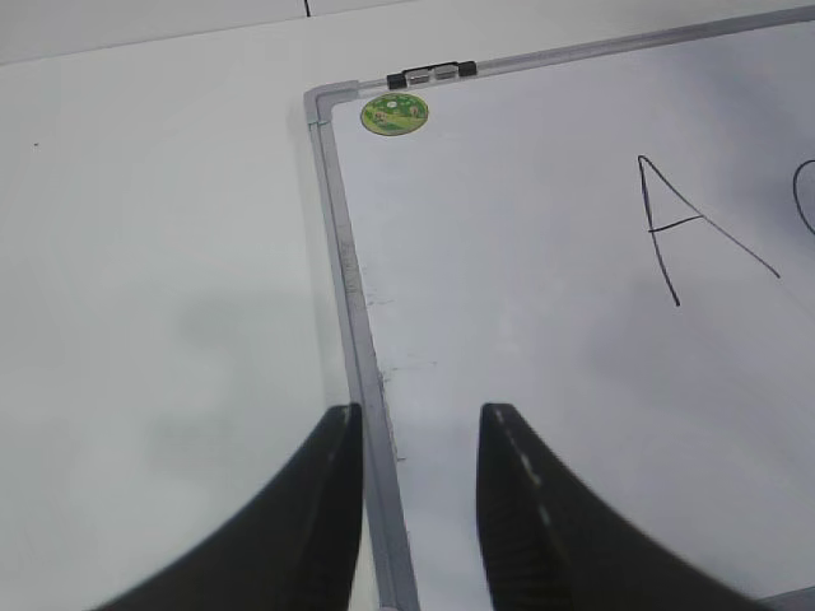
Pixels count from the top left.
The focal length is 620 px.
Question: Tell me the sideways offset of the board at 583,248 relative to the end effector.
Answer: right 10.7 cm

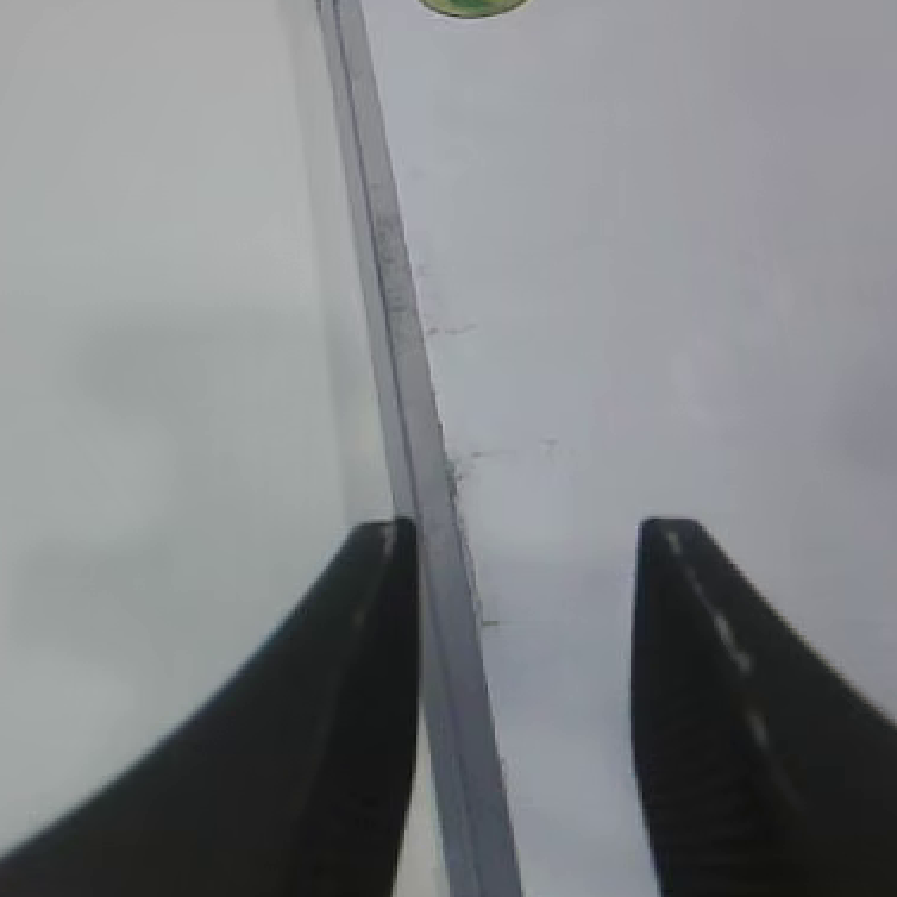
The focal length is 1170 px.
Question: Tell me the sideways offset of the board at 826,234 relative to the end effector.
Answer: right 10.5 cm

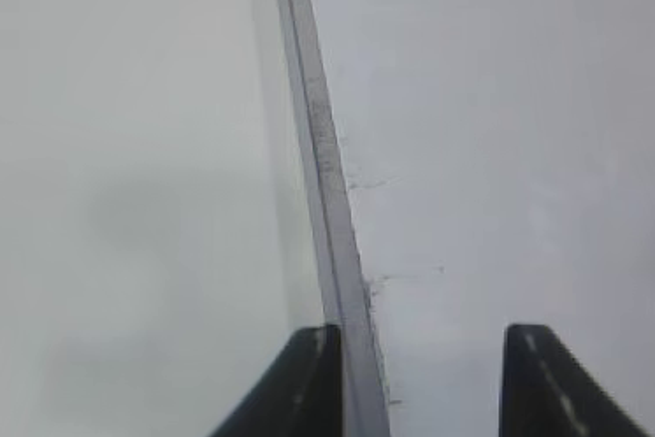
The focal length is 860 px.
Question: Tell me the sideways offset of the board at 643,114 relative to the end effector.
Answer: right 10.5 cm

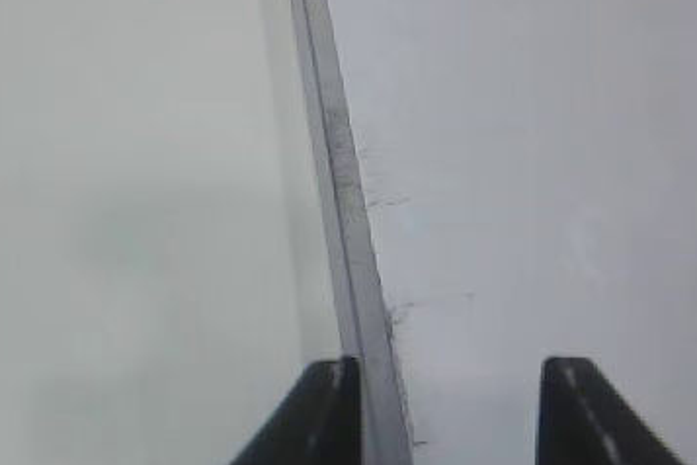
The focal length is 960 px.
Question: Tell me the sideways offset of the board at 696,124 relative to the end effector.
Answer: right 10.5 cm

